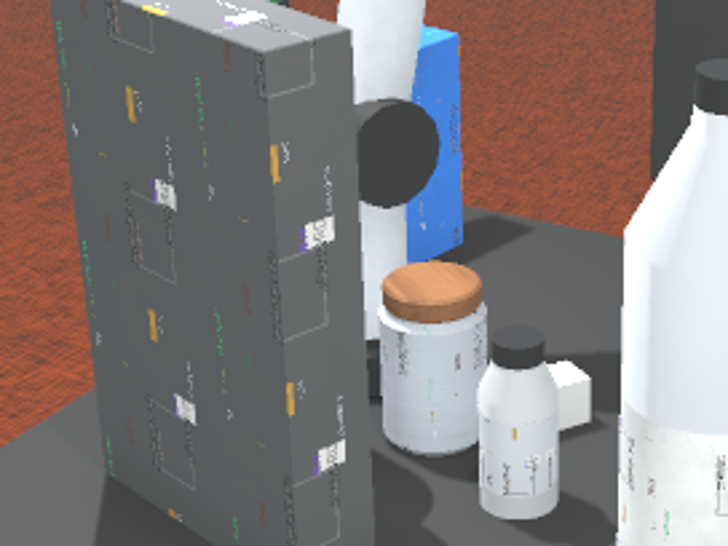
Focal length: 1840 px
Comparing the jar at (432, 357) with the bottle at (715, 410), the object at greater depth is the jar.
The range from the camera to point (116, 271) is 102.3 centimetres.
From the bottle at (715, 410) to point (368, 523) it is 25.2 centimetres.
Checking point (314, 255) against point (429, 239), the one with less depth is point (314, 255).
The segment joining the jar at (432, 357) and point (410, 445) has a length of 6.3 centimetres.
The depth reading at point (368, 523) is 98.9 centimetres.
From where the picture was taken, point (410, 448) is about 110.5 centimetres away.
